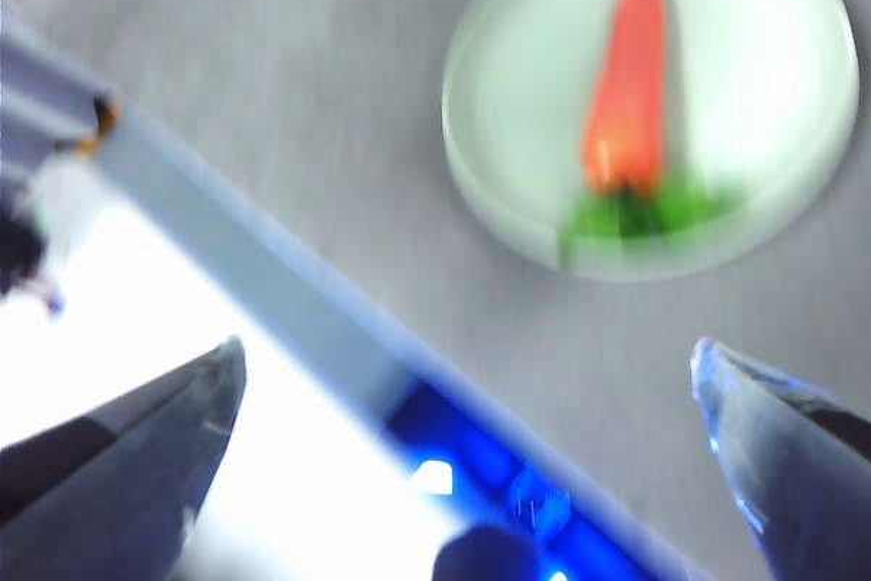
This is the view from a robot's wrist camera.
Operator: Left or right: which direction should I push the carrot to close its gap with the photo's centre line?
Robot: left
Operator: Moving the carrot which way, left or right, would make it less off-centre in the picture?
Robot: left
